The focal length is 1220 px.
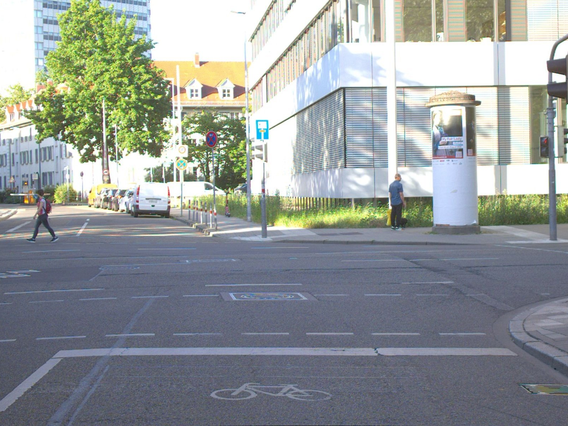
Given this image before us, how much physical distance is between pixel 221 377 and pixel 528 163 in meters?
39.1

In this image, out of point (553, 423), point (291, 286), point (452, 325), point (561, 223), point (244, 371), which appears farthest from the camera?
point (561, 223)

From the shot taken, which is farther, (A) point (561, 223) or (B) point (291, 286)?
(A) point (561, 223)

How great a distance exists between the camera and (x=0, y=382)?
32.7 ft

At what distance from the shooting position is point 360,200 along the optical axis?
47.3 m

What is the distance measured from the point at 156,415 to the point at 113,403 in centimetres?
53

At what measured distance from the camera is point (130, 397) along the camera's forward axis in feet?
29.7

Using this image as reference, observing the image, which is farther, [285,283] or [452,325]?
[285,283]

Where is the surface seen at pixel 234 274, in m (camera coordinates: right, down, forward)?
(-0.84, 1.05, 20.73)

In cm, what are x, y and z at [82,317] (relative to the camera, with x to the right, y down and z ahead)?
(-242, 125, 1461)

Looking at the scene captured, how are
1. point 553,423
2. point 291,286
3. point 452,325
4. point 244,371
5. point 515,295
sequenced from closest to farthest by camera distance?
1. point 553,423
2. point 244,371
3. point 452,325
4. point 515,295
5. point 291,286

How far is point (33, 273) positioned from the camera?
22.3 meters

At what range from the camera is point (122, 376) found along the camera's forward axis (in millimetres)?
10011

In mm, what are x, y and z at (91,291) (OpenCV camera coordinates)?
(-2849, 1152, 18068)

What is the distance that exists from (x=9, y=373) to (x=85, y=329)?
312 centimetres

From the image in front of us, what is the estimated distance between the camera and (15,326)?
1408cm

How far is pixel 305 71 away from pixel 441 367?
54277mm

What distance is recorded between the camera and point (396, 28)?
155ft

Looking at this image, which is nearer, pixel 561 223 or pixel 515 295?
pixel 515 295

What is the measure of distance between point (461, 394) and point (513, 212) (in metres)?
31.5

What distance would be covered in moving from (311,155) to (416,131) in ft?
49.7

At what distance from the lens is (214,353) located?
37.5 feet

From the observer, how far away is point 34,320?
14.6 m
